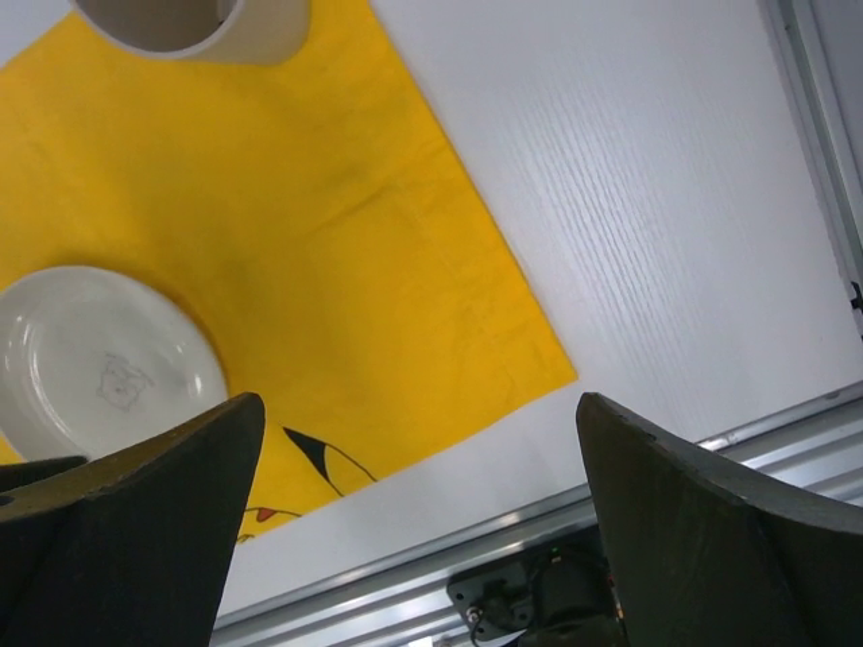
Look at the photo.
For the yellow cloth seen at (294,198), what's the left/right correction for the gripper?
=> left by 8.9 cm
What lateral offset do the fingertips have to make up to be aligned with the white cup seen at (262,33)?
=> left by 7.8 cm
How far forward of the tool tip is the white cup, along the tool axis?
=> approx. 19.5 cm
Is the yellow cloth beyond where the jaws end up after a 10 cm advance along their pointing direction?
=> yep
